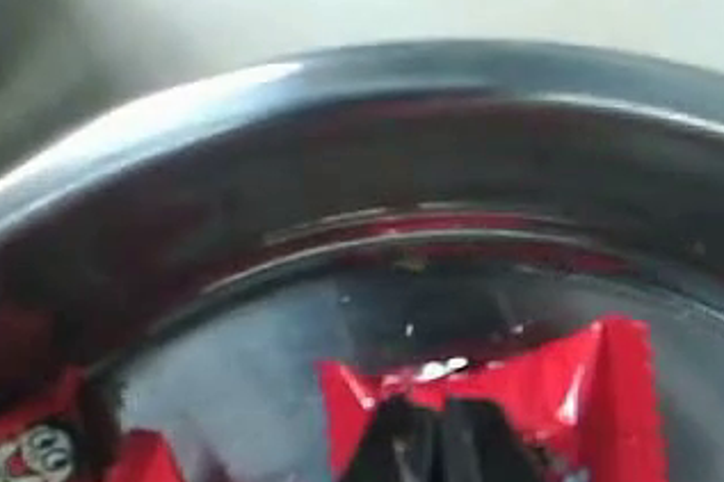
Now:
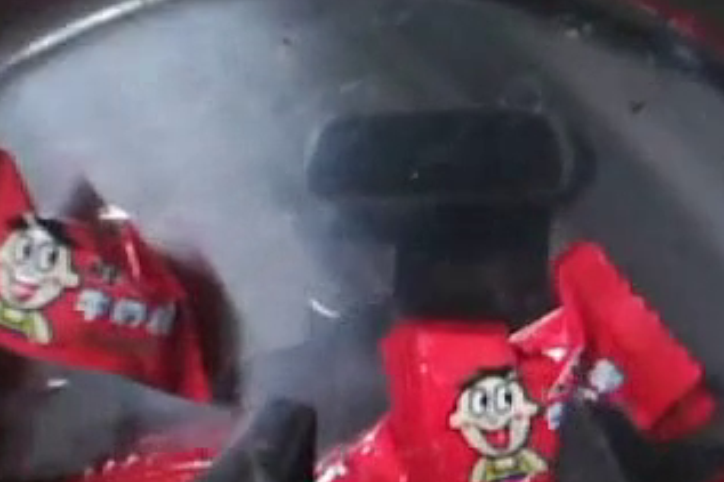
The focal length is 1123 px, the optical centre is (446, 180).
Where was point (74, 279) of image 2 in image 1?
out of view
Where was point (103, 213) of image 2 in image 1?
out of view
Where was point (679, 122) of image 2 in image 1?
out of view
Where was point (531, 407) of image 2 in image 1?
out of view
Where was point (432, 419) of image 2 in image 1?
out of view
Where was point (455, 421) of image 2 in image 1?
out of view
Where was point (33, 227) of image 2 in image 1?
out of view
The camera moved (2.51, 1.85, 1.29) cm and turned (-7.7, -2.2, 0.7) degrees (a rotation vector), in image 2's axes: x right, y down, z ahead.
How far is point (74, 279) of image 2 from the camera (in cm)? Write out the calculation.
Match in image 1: out of view, so can't triangulate
Depth by eye ≈ 14.4 cm
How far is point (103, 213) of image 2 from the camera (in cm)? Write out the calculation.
Match in image 1: out of view, so can't triangulate
Depth by eye ≈ 16.2 cm
